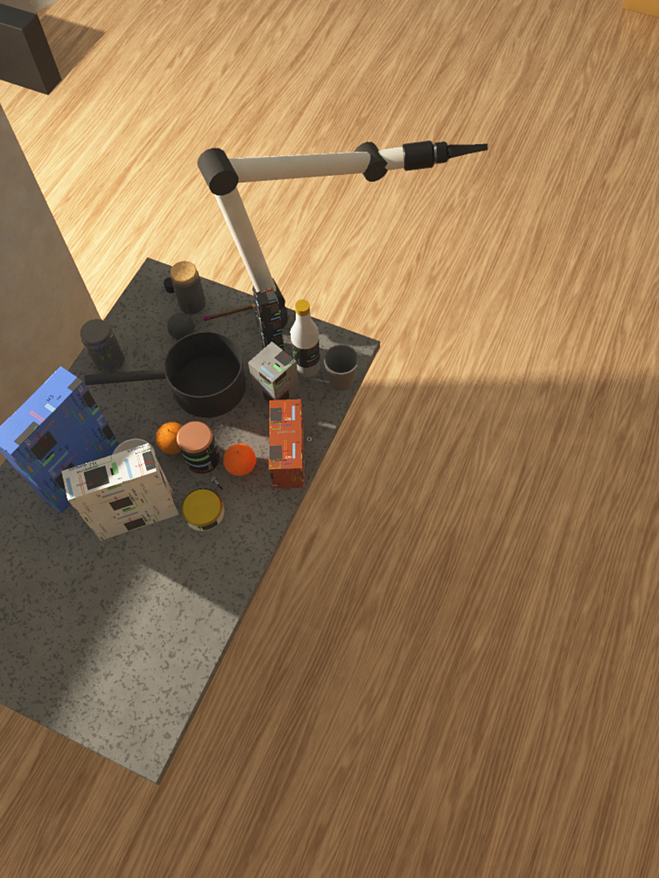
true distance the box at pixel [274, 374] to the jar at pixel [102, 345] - 1.3 feet
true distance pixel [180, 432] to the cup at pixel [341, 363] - 1.3 feet
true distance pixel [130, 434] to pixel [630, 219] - 7.5 feet
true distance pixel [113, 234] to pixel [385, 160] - 5.8 feet
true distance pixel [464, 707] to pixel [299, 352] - 4.0 feet
